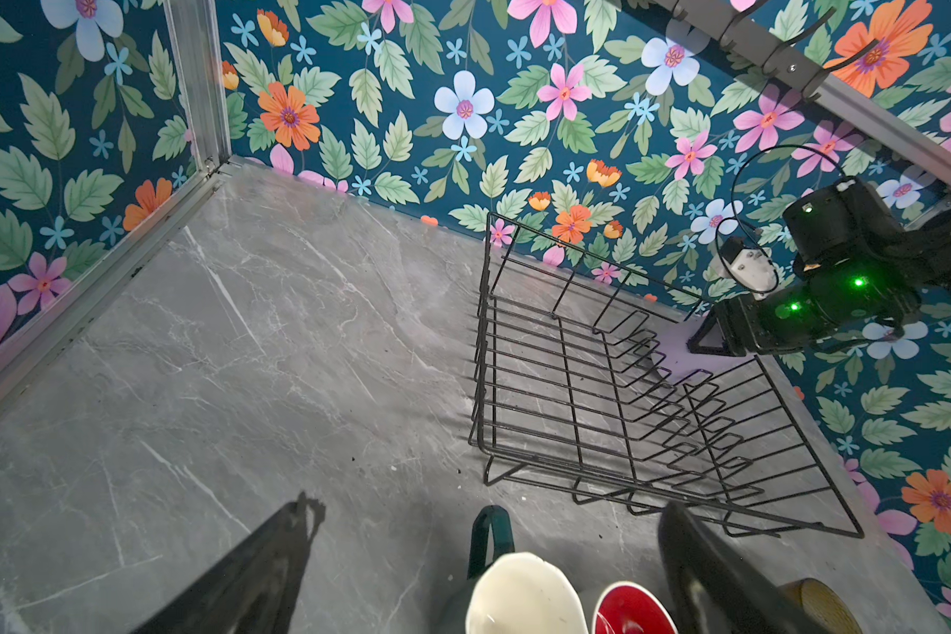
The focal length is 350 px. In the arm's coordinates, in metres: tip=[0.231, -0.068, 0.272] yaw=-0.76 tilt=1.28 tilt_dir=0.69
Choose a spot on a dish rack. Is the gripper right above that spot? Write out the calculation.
Dish rack: at (588, 425)
Where the gripper would land: below the image
Offset right in the image ≈ 0.252 m
Offset up in the image ≈ 0.213 m
Image right, in the arm's axes = (cos(yaw), sin(yaw)) = (cos(-0.76), sin(-0.76)) = (0.725, -0.689)
Image up, in the arm's axes = (-sin(yaw), cos(yaw)) = (0.689, 0.725)
Move = offset right * image right + offset up * image up = 0.252 * (0.725, -0.689) + 0.213 * (0.689, 0.725) = (0.329, -0.019) m
Target = tip + move = (0.231, -0.068) + (0.329, -0.019) = (0.560, -0.087) m
Distance to move = sqrt(0.329^2 + (-0.019)^2) = 0.330 m
Lined up (within 0.02 m)? 0.330 >= 0.02, so no
